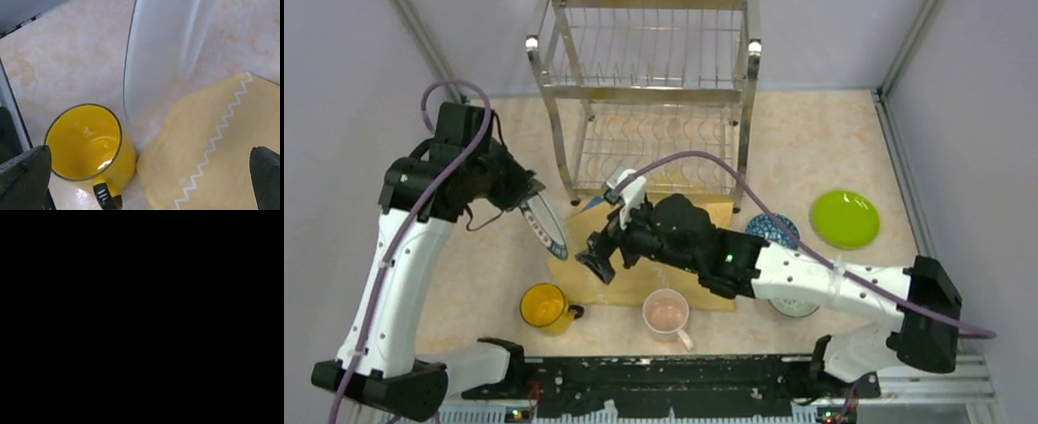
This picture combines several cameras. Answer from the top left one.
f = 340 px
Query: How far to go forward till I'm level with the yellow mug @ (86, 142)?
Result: about 15 centimeters
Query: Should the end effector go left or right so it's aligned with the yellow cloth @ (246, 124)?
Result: right
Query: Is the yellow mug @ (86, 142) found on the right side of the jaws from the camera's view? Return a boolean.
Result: false
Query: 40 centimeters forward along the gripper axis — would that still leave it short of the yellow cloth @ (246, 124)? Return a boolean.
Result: false
